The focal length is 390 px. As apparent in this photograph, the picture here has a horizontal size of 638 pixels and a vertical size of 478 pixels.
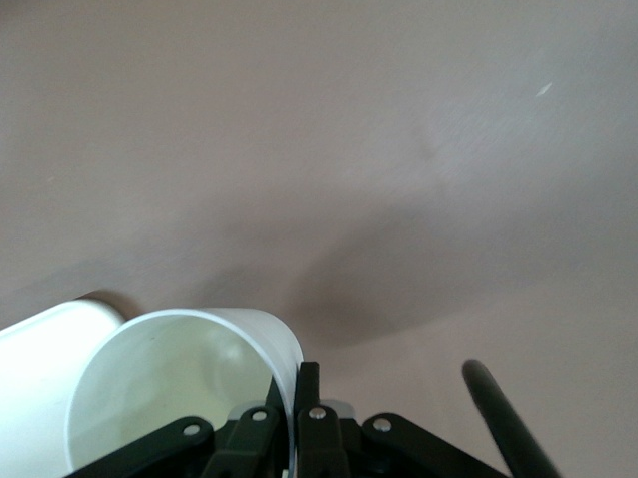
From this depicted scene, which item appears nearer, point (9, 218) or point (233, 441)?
point (233, 441)

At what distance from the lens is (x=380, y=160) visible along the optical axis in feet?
0.783

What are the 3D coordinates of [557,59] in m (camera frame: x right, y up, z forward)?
(0.138, 0.104, 0.222)

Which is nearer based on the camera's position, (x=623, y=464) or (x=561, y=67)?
(x=561, y=67)

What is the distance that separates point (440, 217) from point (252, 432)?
0.571 feet

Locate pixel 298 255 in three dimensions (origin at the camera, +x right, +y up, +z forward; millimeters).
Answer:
(-13, -10, 250)

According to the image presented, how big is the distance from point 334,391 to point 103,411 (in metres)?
0.152

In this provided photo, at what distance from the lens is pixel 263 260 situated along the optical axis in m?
0.253

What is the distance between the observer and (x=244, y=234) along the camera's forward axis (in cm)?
25.3

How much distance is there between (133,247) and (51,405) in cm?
13.6

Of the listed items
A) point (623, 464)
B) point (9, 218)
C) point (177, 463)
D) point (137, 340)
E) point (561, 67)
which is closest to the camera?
point (177, 463)

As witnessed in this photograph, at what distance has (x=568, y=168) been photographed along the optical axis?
22.7 cm

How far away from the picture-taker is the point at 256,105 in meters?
0.243

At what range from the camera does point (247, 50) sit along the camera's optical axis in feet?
0.787

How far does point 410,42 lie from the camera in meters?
0.229

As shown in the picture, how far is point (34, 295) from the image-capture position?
0.274m

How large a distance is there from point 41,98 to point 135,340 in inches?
8.01

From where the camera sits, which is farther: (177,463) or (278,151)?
(278,151)

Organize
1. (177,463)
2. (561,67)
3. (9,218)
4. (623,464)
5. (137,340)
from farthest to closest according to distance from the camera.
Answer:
(9,218) > (623,464) > (561,67) > (137,340) > (177,463)

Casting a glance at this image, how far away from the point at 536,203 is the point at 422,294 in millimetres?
87

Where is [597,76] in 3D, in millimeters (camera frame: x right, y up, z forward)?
(160, 93, 220)

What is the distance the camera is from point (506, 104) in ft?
0.746

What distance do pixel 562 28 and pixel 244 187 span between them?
20.9 centimetres
